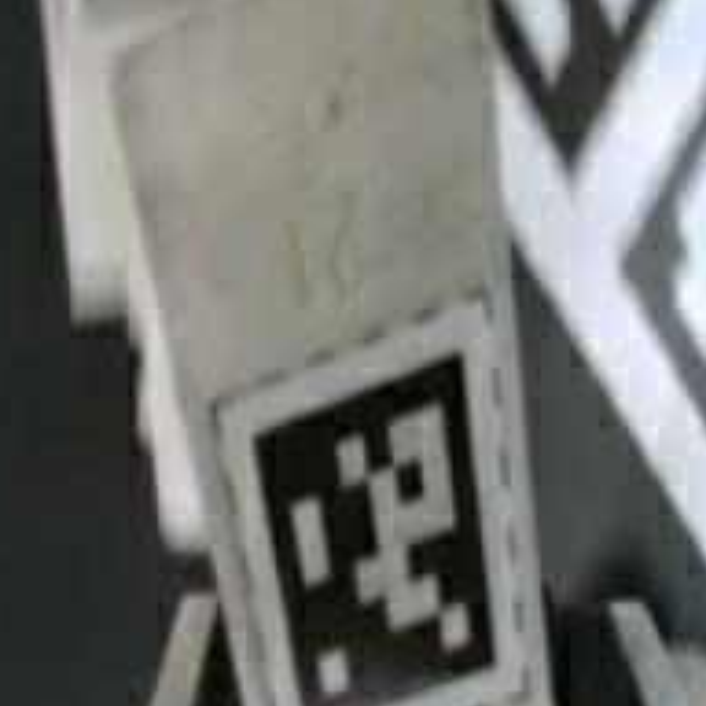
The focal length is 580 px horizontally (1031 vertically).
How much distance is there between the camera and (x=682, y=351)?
127mm

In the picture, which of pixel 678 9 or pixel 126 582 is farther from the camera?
pixel 126 582

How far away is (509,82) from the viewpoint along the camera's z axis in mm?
117

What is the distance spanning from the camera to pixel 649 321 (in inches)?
4.96

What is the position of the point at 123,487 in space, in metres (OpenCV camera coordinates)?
(-0.051, 0.017, 0.131)

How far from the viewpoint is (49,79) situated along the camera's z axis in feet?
0.380

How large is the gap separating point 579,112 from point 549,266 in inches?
0.74

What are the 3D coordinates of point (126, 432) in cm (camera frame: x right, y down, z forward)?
(-4.9, 1.0, 12.9)

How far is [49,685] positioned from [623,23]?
0.151 m

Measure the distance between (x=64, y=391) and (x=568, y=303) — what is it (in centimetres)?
11.0

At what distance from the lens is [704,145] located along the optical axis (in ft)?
0.391

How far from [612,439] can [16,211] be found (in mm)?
131

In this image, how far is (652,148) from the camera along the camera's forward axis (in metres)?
0.119

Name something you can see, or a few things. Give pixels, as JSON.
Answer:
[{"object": "leg", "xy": [340, 351]}]

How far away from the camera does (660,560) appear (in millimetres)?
136

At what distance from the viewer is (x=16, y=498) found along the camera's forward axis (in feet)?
0.431
